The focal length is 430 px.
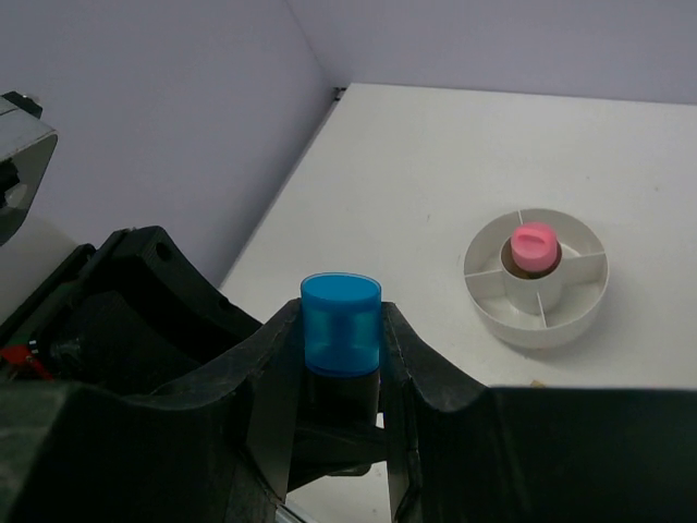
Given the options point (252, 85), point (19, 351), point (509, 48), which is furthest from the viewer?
point (252, 85)

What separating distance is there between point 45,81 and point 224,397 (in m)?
0.617

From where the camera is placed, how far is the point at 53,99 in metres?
0.523

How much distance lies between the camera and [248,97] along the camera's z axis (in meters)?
0.759

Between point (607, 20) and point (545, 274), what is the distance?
14.35 inches

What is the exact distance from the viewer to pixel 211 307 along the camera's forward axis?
6.42 inches

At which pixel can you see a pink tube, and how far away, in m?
(535, 245), 0.409 m

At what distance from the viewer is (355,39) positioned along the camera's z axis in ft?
2.548

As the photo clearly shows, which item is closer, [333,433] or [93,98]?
[333,433]

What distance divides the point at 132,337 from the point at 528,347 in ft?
1.474

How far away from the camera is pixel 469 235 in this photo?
2.015ft

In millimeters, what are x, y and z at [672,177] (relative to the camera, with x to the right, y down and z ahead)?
(404, -105, 544)

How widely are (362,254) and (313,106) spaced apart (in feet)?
1.305

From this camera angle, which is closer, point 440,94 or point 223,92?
point 223,92

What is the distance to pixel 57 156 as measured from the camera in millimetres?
541

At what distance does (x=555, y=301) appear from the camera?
48.1cm

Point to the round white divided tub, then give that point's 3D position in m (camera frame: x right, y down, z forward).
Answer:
(485,294), at (0.154, 0.044, 0.519)

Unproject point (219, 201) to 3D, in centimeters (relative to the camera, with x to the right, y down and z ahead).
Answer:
(-24.7, -10.2, 76.1)

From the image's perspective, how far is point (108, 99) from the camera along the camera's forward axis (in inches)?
22.54
